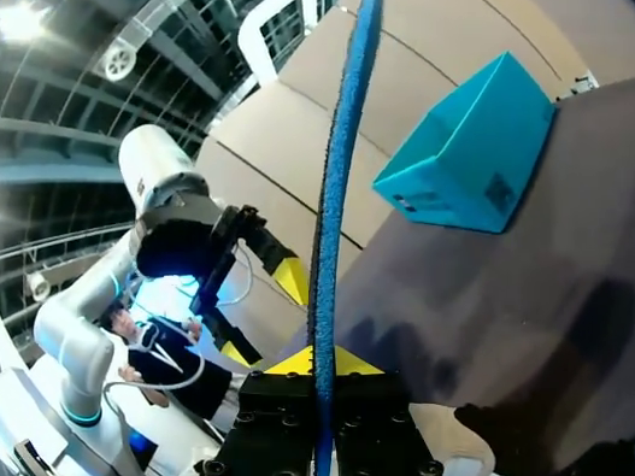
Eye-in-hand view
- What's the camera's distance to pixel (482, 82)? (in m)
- 0.360 meters
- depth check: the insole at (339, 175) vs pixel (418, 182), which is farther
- pixel (418, 182)
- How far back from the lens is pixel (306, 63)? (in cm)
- 160.2 centimeters
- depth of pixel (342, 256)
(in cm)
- 165.9 centimeters
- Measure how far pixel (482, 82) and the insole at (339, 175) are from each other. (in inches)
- 20.6 inches
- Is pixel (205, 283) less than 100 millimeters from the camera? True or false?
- false
